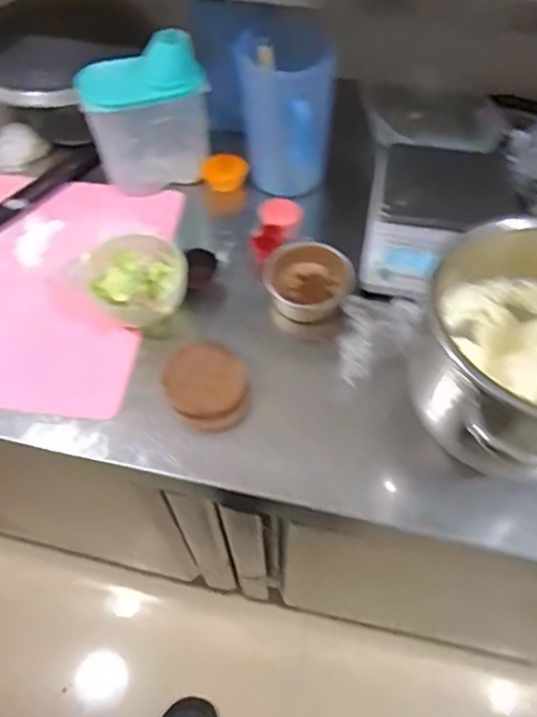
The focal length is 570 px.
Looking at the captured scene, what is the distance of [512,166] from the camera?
33.88 inches

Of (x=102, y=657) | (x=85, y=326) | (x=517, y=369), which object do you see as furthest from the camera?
(x=102, y=657)

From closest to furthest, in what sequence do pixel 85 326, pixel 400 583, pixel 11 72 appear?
pixel 85 326 < pixel 11 72 < pixel 400 583

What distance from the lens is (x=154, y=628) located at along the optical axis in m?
1.38

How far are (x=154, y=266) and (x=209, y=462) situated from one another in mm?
275

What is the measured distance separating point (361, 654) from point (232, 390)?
922 millimetres

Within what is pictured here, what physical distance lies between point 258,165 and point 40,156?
365 mm

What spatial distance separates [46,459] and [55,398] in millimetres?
742

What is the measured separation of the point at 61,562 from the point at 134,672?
1.037 ft

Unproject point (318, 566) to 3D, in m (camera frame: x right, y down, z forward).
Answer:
(0.110, 0.455, 1.238)

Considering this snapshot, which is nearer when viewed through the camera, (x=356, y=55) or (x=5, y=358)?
(x=5, y=358)

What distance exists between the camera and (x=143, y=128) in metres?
0.84

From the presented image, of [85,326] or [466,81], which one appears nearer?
[85,326]

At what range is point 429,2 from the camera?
2.980ft

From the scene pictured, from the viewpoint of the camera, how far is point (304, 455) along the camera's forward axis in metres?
0.76

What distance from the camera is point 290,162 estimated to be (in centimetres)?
85.0

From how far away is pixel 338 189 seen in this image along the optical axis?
944 millimetres

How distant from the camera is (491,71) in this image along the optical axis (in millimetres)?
973

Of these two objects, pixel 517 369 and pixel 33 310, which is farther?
pixel 33 310

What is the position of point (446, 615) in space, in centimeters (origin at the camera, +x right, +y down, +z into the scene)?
(37.4, 53.9, 118.4)

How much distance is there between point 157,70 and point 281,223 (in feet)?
0.87

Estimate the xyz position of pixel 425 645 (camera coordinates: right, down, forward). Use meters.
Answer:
(0.346, 0.631, 1.237)

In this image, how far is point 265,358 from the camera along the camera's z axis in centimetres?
76.8
